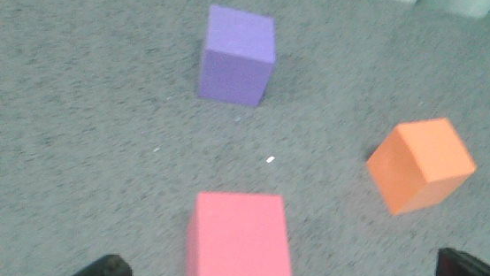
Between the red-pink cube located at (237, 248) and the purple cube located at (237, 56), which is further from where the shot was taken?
Farther: the purple cube

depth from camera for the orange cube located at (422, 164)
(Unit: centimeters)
37 cm or so.

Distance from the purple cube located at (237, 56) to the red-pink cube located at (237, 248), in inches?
About 7 in, straight-line.

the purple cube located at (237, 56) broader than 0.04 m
yep

